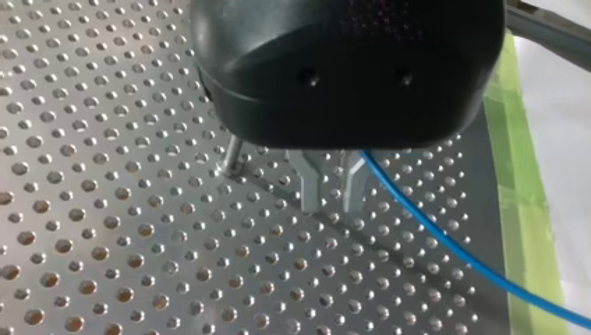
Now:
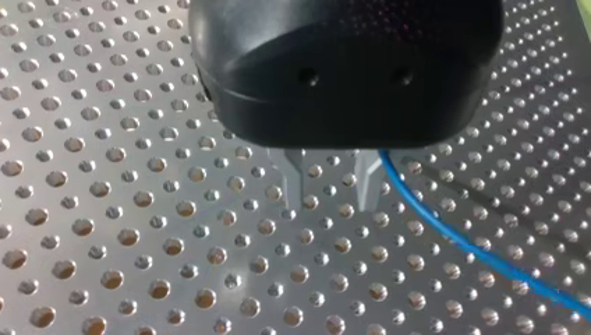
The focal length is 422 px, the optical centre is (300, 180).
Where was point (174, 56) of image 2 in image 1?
[99, 112]
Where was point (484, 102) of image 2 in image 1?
hidden
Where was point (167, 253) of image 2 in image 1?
[82, 292]
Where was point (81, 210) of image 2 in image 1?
[9, 256]
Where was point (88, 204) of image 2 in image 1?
[15, 251]
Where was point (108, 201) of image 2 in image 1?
[32, 248]
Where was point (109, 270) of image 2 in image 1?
[31, 308]
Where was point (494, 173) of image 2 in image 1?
[374, 214]
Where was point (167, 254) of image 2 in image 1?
[82, 294]
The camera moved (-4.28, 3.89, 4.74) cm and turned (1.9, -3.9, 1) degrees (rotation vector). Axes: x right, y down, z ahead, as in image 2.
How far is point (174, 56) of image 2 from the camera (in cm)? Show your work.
Match in image 1: (99, 112)
Lens distortion: small
With the camera's turn undone = (99, 112) rotated by (-1.9, 3.9, -1) degrees = (133, 131)
Shift in y = 131 − 56 = 75 px
Pixels from centre = 131 − 180 = -49 px
Depth = (focal length × move down − pixels from centre × move ahead) / shift = (422 × 3.89 − (-49) × 4.74) / 75 = (1641.58 − (-232.26)) / 75 = 1873.84 / 75 = 25.0 cm
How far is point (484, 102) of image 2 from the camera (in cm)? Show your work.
Match in image 1: hidden, so can't triangulate
Estimated depth ≈ 29.4 cm
